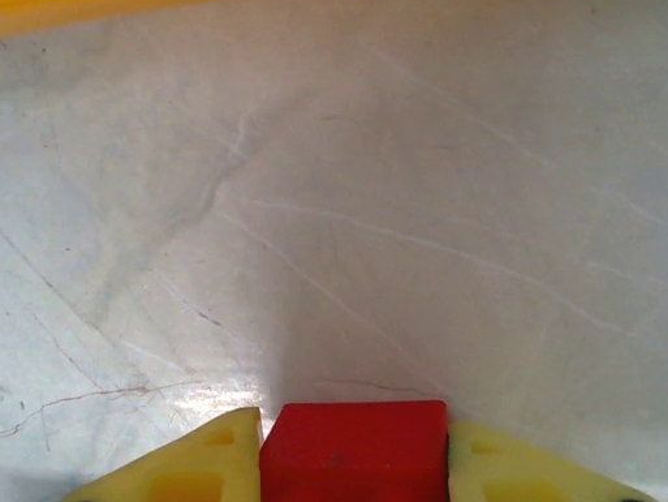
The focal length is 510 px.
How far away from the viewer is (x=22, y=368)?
0.112 m

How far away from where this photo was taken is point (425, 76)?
7.9cm

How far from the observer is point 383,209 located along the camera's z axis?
0.086 metres

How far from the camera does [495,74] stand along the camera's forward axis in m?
0.077

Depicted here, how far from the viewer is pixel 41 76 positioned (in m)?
0.092

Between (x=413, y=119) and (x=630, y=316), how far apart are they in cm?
4.8

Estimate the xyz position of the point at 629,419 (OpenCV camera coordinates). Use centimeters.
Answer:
(5.2, 2.9, 8.7)

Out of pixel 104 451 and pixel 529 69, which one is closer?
pixel 529 69

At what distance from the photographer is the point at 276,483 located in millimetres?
67

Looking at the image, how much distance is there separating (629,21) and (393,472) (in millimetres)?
72

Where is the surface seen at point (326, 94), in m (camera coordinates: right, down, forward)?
(-0.001, -0.025, 0.083)

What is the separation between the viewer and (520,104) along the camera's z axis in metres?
0.077

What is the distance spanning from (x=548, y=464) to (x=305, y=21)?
76mm

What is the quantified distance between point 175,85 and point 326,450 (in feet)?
0.214

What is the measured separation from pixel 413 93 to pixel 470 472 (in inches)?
2.23

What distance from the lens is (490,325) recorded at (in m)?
0.088

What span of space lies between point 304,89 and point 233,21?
0.016 metres

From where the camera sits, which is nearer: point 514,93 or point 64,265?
point 514,93

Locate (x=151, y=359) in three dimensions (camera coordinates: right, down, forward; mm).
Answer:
(-37, 22, 104)

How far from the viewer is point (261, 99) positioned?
0.281 ft
